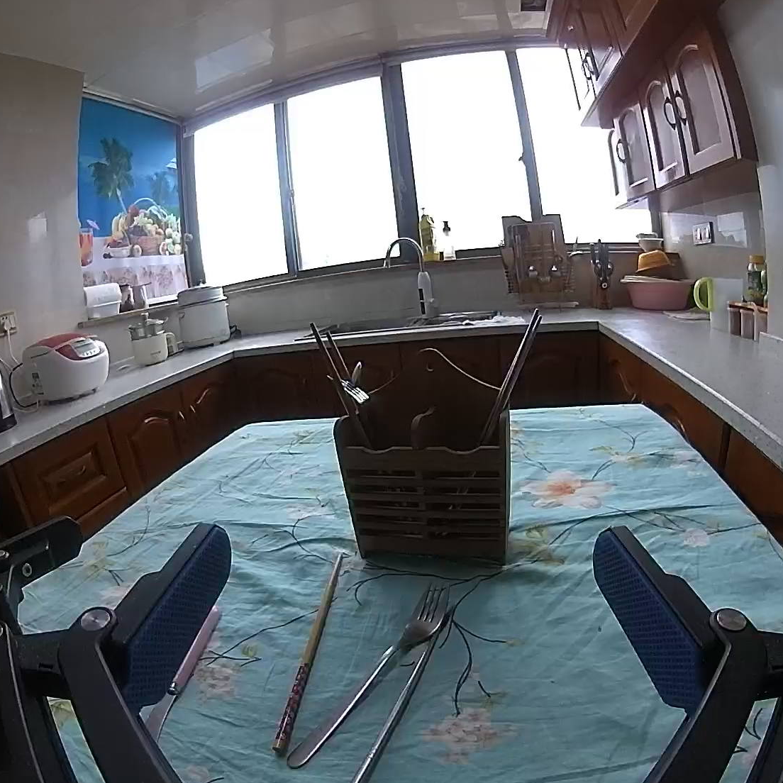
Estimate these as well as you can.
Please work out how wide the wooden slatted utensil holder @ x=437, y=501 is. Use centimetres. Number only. 14.9
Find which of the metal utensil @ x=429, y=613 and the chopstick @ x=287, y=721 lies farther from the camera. metal utensil
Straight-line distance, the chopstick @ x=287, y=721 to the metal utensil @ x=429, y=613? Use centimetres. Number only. 14.5
